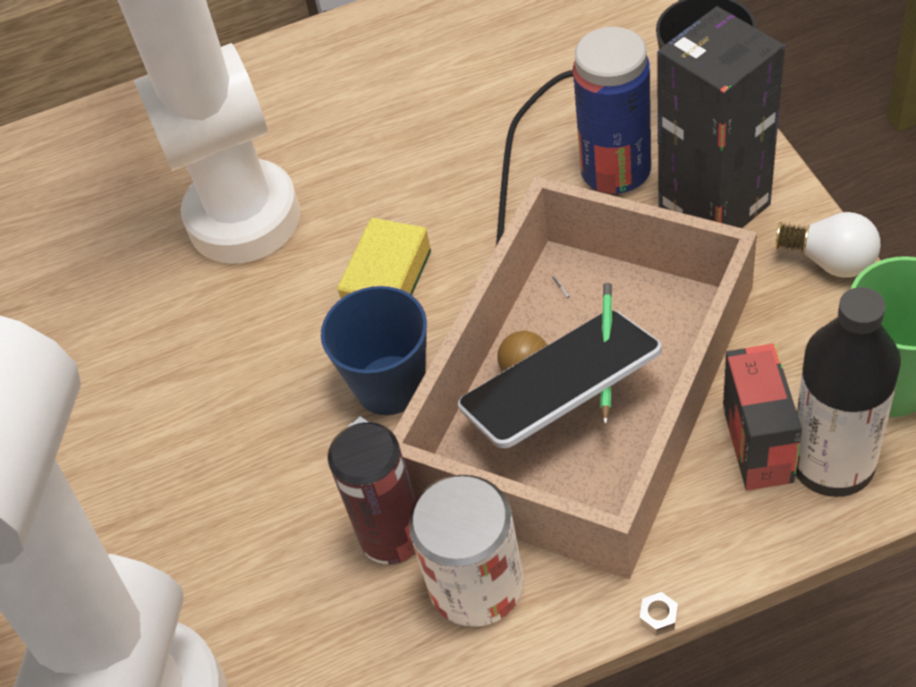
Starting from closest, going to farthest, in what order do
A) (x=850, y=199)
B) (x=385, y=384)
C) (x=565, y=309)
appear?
(x=385, y=384)
(x=565, y=309)
(x=850, y=199)

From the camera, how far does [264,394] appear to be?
1.189m

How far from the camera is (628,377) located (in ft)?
3.768

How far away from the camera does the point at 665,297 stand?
1192mm

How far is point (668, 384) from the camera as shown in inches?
44.86

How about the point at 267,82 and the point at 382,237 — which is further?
the point at 267,82

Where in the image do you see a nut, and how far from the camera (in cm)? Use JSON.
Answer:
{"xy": [657, 603], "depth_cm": 102.1}

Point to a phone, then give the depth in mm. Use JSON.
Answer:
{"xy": [557, 379], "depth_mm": 1086}

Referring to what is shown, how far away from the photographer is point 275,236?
1267 mm

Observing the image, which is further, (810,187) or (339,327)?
(810,187)

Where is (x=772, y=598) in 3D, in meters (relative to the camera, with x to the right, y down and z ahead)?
(0.239, 0.194, 1.035)

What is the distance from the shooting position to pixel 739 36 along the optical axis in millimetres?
1099

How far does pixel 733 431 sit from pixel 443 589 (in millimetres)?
273

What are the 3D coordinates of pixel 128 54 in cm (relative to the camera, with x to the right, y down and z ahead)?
(-61.5, -54.0, 254.3)

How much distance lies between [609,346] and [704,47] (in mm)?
252

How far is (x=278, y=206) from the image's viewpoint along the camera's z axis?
1270 millimetres

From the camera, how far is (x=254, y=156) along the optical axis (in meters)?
1.236

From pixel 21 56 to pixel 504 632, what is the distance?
1.811 meters

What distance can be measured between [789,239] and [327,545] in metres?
0.472
